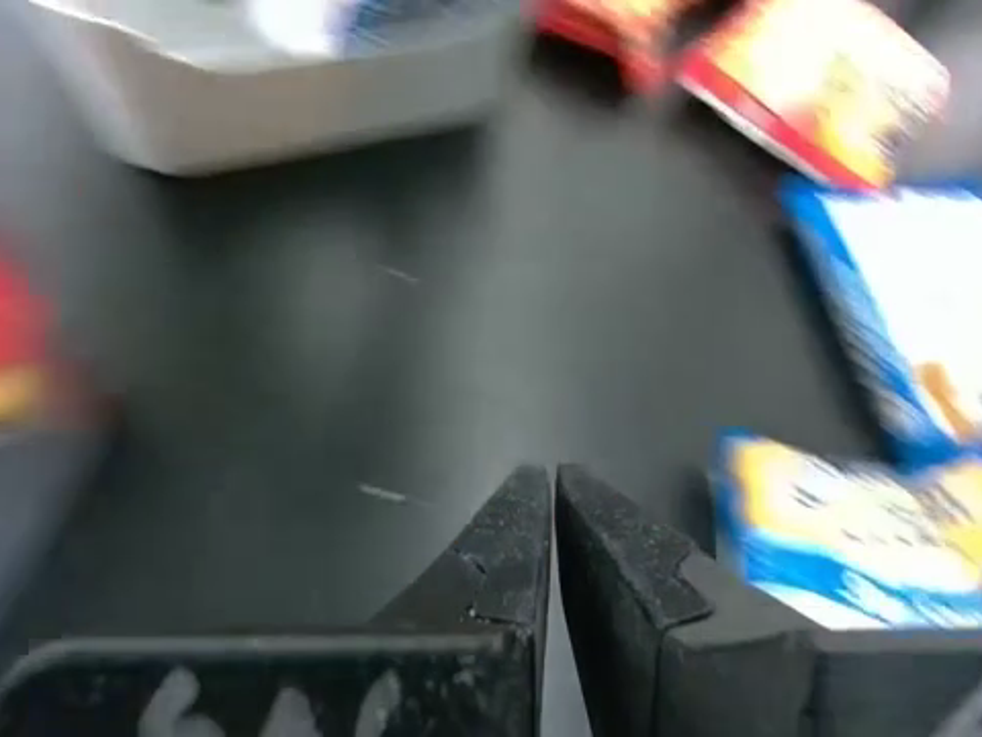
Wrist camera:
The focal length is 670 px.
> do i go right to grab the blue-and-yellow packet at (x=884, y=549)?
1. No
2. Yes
2. Yes
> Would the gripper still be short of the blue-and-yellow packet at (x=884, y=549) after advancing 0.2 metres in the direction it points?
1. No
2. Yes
1. No
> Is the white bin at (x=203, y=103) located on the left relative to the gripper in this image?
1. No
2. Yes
2. Yes
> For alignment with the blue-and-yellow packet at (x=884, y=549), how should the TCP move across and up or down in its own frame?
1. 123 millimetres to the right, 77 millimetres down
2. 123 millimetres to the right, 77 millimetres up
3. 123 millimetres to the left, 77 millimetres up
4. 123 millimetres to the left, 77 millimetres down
1. 123 millimetres to the right, 77 millimetres down
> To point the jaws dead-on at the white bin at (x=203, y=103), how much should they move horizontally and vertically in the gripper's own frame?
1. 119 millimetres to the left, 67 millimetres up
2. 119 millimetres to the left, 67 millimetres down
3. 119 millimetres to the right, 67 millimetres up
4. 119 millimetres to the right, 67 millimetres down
1. 119 millimetres to the left, 67 millimetres up
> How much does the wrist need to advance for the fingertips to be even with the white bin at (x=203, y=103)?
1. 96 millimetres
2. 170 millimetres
2. 170 millimetres
